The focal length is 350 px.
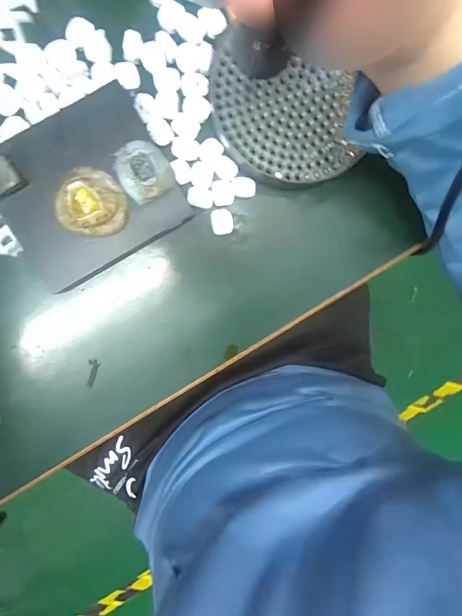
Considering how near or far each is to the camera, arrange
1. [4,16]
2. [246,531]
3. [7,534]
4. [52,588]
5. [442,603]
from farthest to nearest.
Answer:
1. [52,588]
2. [7,534]
3. [246,531]
4. [4,16]
5. [442,603]

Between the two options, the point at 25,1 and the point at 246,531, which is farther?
the point at 246,531

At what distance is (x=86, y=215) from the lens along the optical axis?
0.692ft

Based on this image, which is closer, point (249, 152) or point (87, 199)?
point (87, 199)

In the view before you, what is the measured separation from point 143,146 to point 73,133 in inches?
1.83

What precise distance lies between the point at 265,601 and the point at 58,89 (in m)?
0.341

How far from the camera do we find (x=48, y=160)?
0.213 meters

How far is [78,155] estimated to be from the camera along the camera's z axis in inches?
8.58

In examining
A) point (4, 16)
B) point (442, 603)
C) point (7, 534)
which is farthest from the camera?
point (7, 534)

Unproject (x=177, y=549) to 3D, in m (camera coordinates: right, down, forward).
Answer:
(-0.047, 0.214, 0.313)

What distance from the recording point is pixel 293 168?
0.242 meters

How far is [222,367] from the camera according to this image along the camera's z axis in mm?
274

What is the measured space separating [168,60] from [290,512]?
33.1 centimetres

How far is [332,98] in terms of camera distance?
238mm

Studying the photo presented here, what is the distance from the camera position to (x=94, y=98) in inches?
8.80

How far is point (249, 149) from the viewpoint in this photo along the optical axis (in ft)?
0.778

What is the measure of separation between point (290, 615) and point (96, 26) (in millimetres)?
372

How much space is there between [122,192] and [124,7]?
118 millimetres

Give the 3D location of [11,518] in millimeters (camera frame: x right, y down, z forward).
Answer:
(-710, 681, 1145)

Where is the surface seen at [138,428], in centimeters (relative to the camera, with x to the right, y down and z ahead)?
(-12.0, 15.7, 45.8)

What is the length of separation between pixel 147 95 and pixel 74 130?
0.052m

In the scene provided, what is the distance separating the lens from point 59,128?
21.7cm

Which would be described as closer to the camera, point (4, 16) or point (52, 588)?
point (4, 16)
